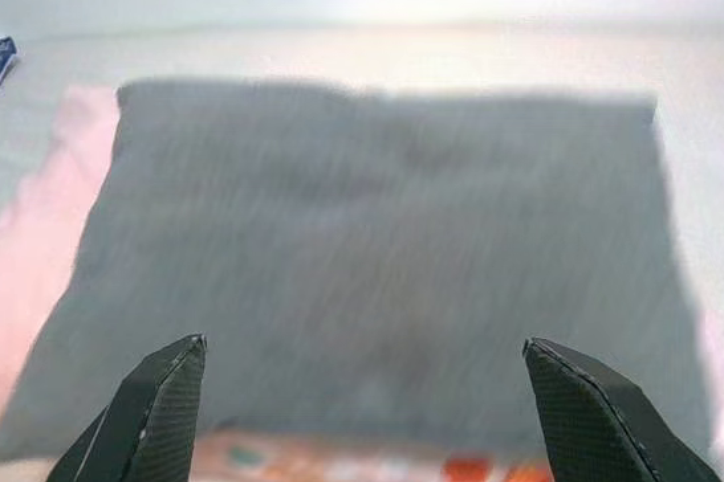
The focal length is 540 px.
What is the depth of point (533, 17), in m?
0.912
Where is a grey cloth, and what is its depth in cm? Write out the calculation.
Location: (366, 249)
Opposite edges: (76, 270), (675, 267)
Apparent size = sqrt((675 - 76)**2 + (270 - 267)**2) = 599 px
True size ~ 30.5 cm
Depth = focal length * true size / apparent size = 540 * 30.5 / 599 = 27.5 cm
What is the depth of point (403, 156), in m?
0.288
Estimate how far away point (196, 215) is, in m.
0.279
